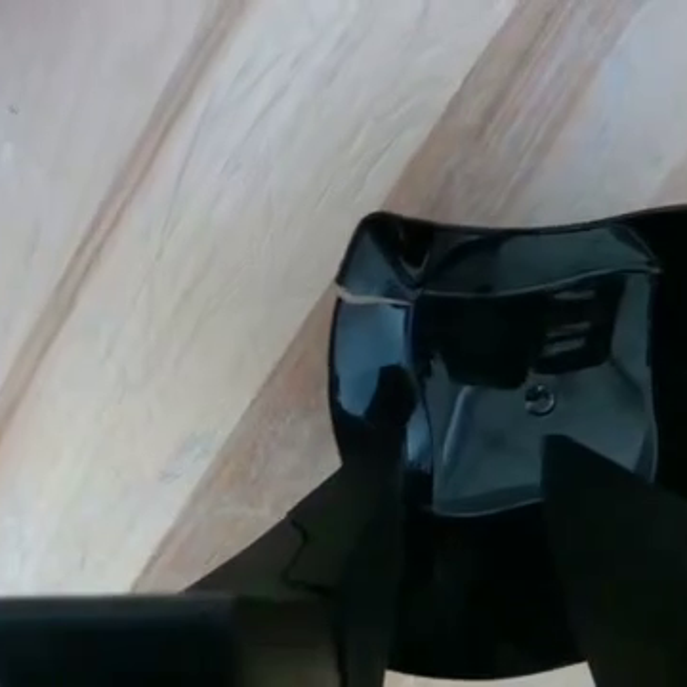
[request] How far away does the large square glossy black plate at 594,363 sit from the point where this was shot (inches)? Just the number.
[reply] 4.2
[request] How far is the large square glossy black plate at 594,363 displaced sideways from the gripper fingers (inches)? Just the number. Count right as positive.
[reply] 0.9
